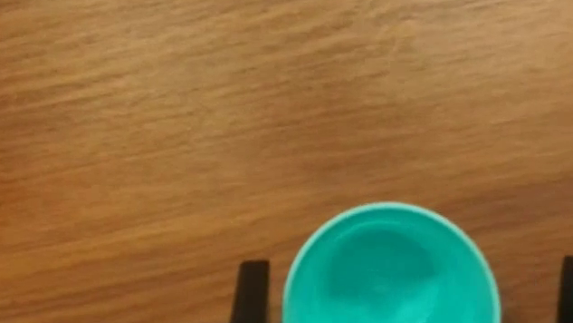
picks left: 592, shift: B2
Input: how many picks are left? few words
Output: 592 picks
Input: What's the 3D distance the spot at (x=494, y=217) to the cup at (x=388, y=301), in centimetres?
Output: 4.4
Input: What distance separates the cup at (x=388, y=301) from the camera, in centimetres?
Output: 21.4
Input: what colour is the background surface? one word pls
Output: Brown
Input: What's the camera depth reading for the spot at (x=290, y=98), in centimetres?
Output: 22.7
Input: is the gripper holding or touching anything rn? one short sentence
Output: It doesn't appear to be holding or touching anything.
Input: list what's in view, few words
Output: teal cup, wood-grain surface, two dark gripper fingers
